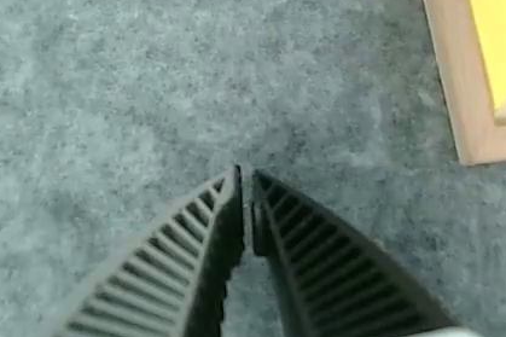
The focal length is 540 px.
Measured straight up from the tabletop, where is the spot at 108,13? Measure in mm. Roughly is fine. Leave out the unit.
0

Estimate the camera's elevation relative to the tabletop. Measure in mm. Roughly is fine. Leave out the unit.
153

